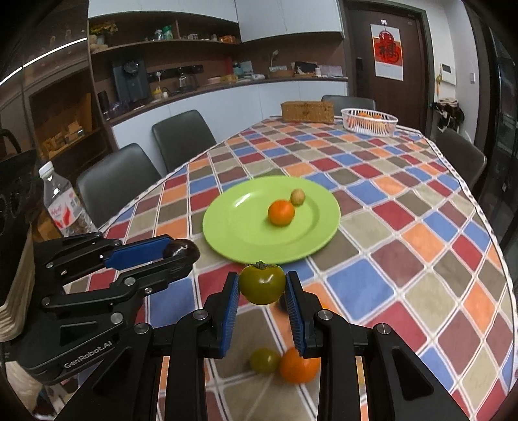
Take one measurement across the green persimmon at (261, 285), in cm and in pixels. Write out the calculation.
Physical size: about 2.6 cm
Opposite edges: (261, 305), (263, 262)
Size in pixels = sqrt((263 - 261)^2 + (305 - 262)^2) = 43 px
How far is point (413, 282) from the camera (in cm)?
19.6
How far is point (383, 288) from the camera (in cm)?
20.2
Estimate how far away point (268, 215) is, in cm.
30.3
